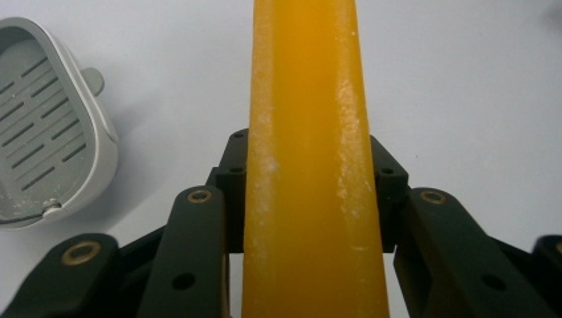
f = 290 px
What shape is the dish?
The part in view looks like a rectangle with rounded corners.

Is the grey soap dish seen at 51,125 nearer to the camera than the surface at 175,223, or the other way round?
The surface at 175,223.

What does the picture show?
A black gripper holds a long orange bar above a white surface, with a grey and white slotted dish to the left.

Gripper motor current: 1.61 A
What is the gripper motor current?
1.61 A

Need the farther of the surface at 13,200 and the orange soap bar seen at 312,164 from the camera.
The surface at 13,200.

How far is it from the orange soap bar seen at 312,164 over to the grey soap dish seen at 51,125?
183 mm.

Nearer to camera: the surface at 524,39, or the surface at 407,157?
The surface at 407,157.

